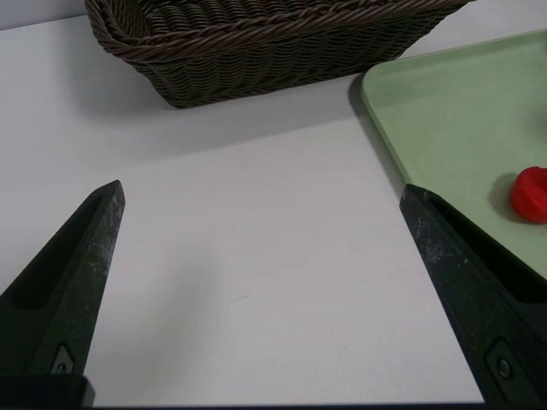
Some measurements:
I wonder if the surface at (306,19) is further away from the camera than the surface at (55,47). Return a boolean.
False
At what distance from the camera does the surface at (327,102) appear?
347 millimeters.
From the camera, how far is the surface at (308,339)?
250 millimeters.
